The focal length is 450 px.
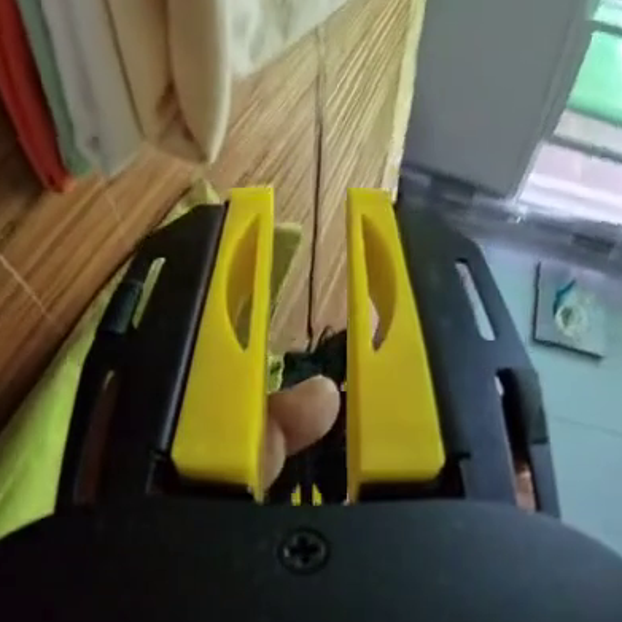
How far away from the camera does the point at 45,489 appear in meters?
0.194

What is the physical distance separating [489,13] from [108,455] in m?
2.185

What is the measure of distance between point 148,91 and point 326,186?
492 mm

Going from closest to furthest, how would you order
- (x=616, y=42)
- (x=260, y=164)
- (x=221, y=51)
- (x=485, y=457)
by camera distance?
(x=485, y=457)
(x=221, y=51)
(x=260, y=164)
(x=616, y=42)

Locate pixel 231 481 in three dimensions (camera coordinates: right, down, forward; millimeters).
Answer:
(-12, 27, 69)

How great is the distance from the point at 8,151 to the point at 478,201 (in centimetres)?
277.1

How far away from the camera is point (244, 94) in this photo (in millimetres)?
277

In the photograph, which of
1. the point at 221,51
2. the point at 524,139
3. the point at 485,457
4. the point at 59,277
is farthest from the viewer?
the point at 524,139

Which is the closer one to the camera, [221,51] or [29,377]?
[221,51]

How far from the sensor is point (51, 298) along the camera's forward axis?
0.597 feet

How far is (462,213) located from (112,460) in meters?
2.860

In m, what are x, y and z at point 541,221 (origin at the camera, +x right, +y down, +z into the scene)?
(1.456, -0.503, 2.575)

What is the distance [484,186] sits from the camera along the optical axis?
2.568 m

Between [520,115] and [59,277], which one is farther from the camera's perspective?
[520,115]

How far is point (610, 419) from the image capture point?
2.261 m

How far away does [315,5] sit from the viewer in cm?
17.3

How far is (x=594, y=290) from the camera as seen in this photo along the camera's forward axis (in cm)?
260.9

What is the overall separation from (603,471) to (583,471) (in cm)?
13.6

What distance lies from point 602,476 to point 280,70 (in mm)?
2677

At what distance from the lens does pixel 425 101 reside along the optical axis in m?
2.157

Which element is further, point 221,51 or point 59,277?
point 59,277

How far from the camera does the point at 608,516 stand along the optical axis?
6.657 feet

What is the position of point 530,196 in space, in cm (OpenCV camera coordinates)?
(139.8, -66.9, 258.1)
